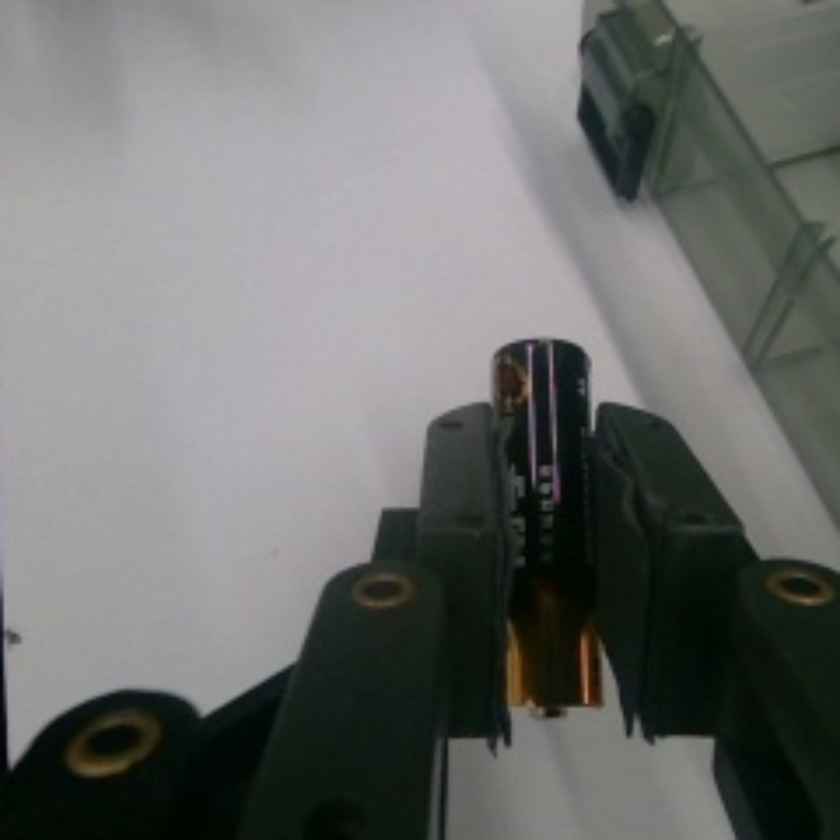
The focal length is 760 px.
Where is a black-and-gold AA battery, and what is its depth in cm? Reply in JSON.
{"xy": [537, 372], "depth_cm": 10.6}
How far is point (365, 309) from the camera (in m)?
0.164
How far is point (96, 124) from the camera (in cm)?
19.1
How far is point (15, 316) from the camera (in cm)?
16.5
